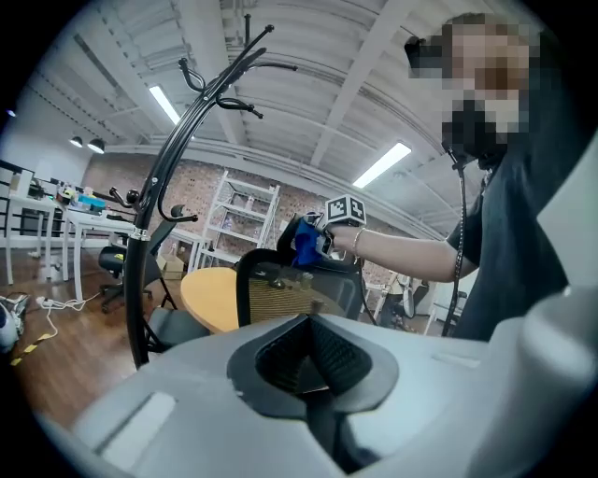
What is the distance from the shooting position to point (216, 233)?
8.952 ft

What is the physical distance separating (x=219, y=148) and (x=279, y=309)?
11.474ft

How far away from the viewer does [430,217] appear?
118.78 inches

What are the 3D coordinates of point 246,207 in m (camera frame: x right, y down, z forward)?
(-1.039, -0.629, 2.374)

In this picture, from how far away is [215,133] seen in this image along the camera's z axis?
2363 mm

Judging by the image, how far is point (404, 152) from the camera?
122.9cm

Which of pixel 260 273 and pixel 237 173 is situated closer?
pixel 260 273

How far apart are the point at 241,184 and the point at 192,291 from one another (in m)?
2.204

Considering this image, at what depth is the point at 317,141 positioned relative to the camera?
2.283 metres

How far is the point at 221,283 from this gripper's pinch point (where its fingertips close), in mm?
845

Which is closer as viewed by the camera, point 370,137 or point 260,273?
point 260,273

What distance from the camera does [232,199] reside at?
110.99 inches

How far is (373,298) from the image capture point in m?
3.339

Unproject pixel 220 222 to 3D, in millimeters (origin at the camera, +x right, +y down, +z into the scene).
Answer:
(-1756, -426, 2703)

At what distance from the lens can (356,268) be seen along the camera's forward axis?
55.2cm

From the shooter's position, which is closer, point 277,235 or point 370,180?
point 370,180

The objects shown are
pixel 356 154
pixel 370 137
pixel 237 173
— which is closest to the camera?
pixel 370 137

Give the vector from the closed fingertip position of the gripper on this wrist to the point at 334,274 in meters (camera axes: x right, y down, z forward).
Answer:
(0.104, 0.069, 0.415)

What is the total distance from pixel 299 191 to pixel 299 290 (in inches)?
115.13

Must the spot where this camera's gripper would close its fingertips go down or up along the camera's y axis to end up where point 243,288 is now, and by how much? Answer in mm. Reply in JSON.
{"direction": "down", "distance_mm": 71}

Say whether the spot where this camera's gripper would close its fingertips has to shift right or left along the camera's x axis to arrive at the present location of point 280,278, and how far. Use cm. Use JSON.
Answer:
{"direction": "left", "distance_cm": 8.1}

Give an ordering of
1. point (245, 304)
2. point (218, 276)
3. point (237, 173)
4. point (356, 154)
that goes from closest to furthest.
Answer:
point (245, 304) → point (218, 276) → point (356, 154) → point (237, 173)

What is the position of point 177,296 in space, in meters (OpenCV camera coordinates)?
(-1.840, 0.776, 1.558)

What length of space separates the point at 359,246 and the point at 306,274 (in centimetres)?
21.5

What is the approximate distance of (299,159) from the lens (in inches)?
116.37

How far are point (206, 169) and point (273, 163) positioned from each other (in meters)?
1.660

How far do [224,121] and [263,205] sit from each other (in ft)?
5.736
